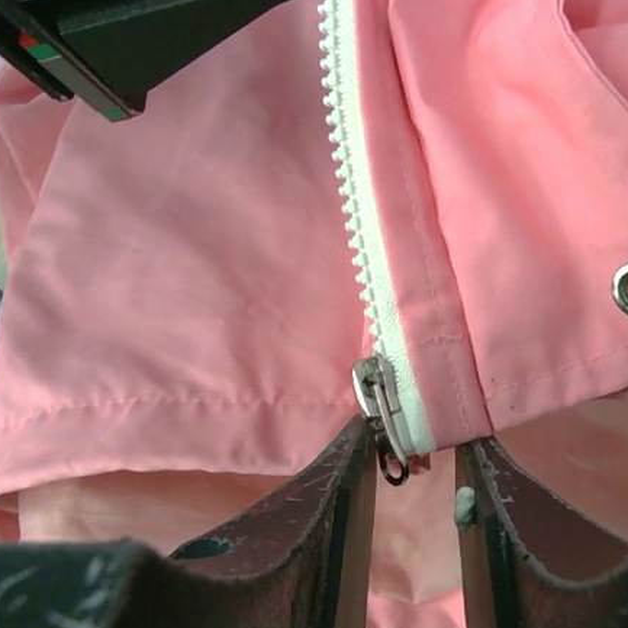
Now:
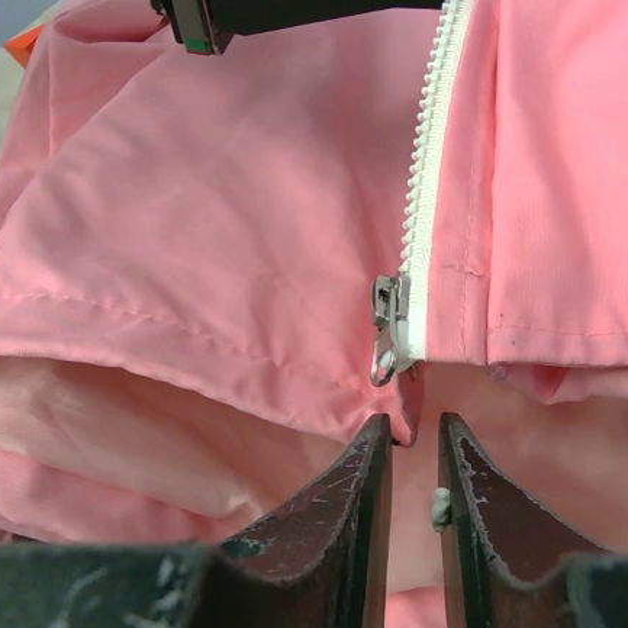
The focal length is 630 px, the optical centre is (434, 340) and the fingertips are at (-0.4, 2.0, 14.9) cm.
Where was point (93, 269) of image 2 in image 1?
[76, 366]
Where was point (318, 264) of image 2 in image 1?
[288, 282]
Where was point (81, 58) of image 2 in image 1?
[31, 119]
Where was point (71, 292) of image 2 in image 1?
[62, 400]
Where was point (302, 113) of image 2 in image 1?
[235, 119]
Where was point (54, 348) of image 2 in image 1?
[59, 471]
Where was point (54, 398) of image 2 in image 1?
[84, 510]
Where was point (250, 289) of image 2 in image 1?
[226, 329]
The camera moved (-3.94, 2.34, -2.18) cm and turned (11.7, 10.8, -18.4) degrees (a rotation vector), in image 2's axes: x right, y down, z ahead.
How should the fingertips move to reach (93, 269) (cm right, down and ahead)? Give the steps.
In image 1: (76, 366)
Lens distortion: small
With the camera's turn undone = (76, 366) rotated by (-11.7, -10.8, 18.4) degrees = (-116, 354)
Parallax in x = -116 - 93 = -209 px
Pixels from centre = -116 - 434 = -550 px
Depth = (focal length * move right - pixels from centre * move ahead) / parallax = (630 * (-3.94) - (-550) * (-2.18)) / (-209) = (-2482.2 - 1199) / (-209) = -3681.2 / (-209) = 17.6 cm
Right of the camera = (x - centre x) * depth / focal length = (93 - 434) * 17.6 / 630 = -9.5 cm
Down from the camera = (y - centre y) * depth / focal length = (269 - 340) * 17.6 / 630 = -2.0 cm
Offset = (right, down, depth) - fingertips = (-9.5, -2.0, 17.6) - (-0.4, 2.0, 14.9) = (-9.1, -4.0, 2.7) cm
Between the fingers? no
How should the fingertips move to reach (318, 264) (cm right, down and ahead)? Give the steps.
In image 1: (288, 282)
Lens distortion: small
With the camera's turn undone = (288, 282) rotated by (-11.7, -10.8, 18.4) degrees = (165, 344)
Parallax in x = 165 - 318 = -153 px
Pixels from centre = 165 - 434 = -269 px
Depth = (focal length * move right - pixels from centre * move ahead) / parallax = (630 * (-3.94) - (-269) * (-2.18)) / (-153) = (-2482.2 - 586.42) / (-153) = -3068.62 / (-153) = 20.1 cm
Right of the camera = (x - centre x) * depth / focal length = (318 - 434) * 20.1 / 630 = -3.7 cm
Down from the camera = (y - centre y) * depth / focal length = (264 - 340) * 20.1 / 630 = -2.4 cm
Offset = (right, down, depth) - fingertips = (-3.7, -2.4, 20.1) - (-0.4, 2.0, 14.9) = (-3.3, -4.4, 5.2) cm
Between the fingers? no
